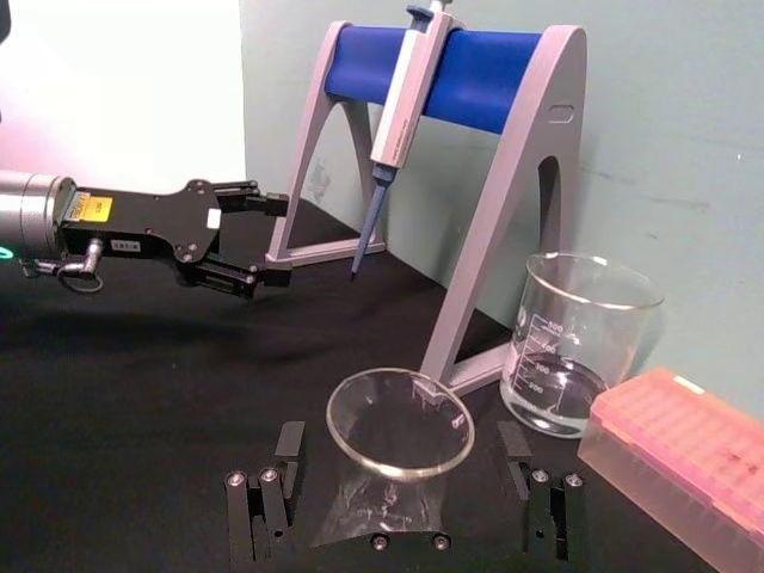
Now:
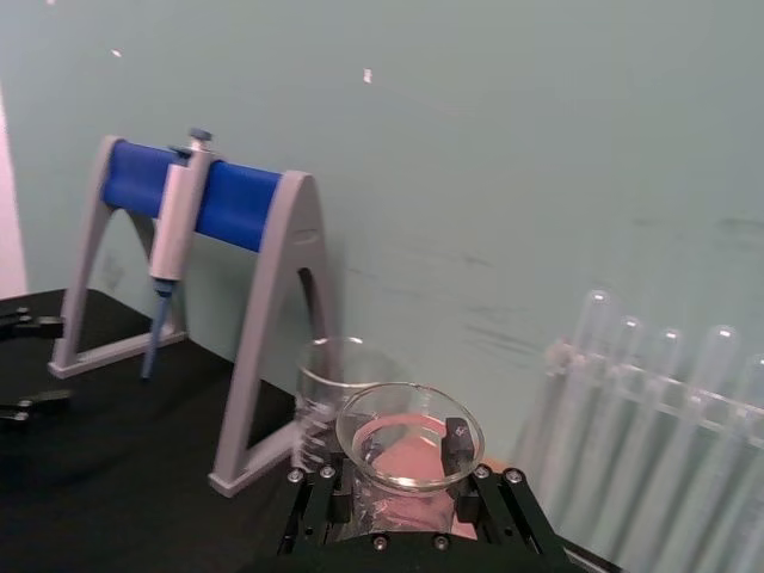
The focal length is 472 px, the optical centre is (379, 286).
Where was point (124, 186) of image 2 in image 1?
[348, 73]
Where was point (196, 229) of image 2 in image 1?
[424, 112]
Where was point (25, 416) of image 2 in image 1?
[253, 280]
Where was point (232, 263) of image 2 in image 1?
[445, 168]
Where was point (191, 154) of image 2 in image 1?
[431, 17]
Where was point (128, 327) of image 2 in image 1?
[332, 233]
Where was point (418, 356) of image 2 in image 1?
[681, 288]
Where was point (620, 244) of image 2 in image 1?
out of view
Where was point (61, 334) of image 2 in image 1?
[284, 213]
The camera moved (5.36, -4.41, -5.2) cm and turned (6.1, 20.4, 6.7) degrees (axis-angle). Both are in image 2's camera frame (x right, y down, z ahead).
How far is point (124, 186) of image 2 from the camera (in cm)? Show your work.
In image 1: (348, 73)
Lens distortion: small
With the camera's turn undone = (348, 73) rotated by (-6.1, -20.4, -6.7) degrees = (149, 129)
Shift in y = 129 - 186 = -57 px
Pixels from centre = 129 - 286 = -157 px
Depth = (focal length * move down - pixels from centre * move ahead) / shift = (472 * (-4.41) - (-157) * (-5.2)) / (-57) = (-2081.52 - 816.4) / (-57) = -2897.92 / (-57) = 50.8 cm
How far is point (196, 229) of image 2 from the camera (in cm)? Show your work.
In image 1: (424, 112)
Lens distortion: small
With the camera's turn undone = (424, 112) rotated by (-6.1, -20.4, -6.7) degrees = (236, 168)
Shift in y = 168 - 229 = -61 px
Pixels from centre = 168 - 286 = -118 px
Depth = (focal length * move down - pixels from centre * move ahead) / shift = (472 * (-4.41) - (-118) * (-5.2)) / (-61) = (-2081.52 - 613.6) / (-61) = -2695.12 / (-61) = 44.2 cm
